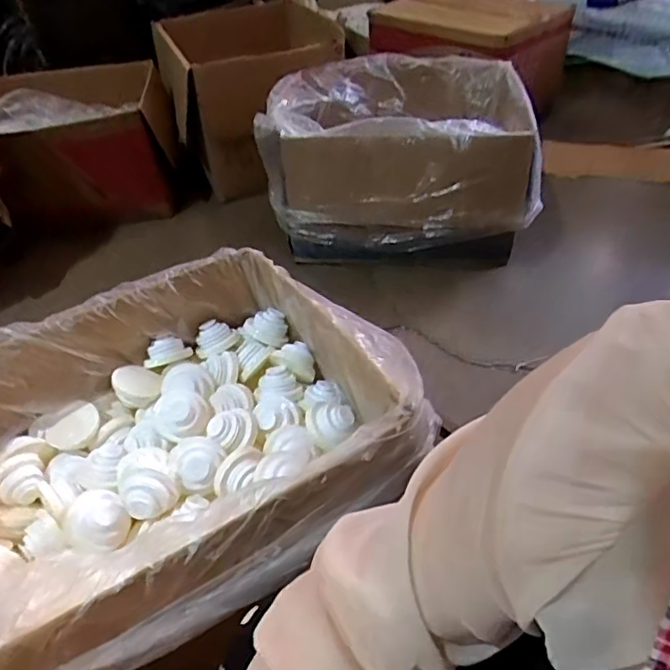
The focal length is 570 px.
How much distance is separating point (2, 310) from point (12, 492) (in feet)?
2.56

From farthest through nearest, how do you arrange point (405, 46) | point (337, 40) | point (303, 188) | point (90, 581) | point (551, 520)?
point (405, 46), point (337, 40), point (303, 188), point (90, 581), point (551, 520)

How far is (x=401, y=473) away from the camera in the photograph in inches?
26.85

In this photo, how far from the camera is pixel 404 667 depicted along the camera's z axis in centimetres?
33.6

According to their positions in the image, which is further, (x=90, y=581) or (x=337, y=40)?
(x=337, y=40)

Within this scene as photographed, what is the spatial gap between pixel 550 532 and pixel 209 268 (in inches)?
30.78

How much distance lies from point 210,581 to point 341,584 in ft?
1.01

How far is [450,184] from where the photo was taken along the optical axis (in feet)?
4.18

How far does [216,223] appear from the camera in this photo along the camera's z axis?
1647mm

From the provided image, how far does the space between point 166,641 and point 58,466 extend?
0.39 meters

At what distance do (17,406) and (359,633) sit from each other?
690 millimetres

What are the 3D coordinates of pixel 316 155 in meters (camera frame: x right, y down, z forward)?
(-0.040, -0.397, 1.266)

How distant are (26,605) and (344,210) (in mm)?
1016

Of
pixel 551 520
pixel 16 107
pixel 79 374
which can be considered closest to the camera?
pixel 551 520

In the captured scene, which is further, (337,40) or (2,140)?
(337,40)

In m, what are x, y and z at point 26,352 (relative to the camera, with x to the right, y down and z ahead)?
(-0.439, 0.025, 0.816)

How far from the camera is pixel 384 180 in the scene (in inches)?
50.11

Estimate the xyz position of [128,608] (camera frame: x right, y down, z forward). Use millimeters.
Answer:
(-211, 279, 584)

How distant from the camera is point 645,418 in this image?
0.20 m

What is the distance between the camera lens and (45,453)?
0.85 metres

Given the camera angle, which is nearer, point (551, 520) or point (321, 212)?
point (551, 520)

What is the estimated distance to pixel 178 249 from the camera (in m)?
1.64

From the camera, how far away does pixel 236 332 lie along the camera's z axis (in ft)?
3.25
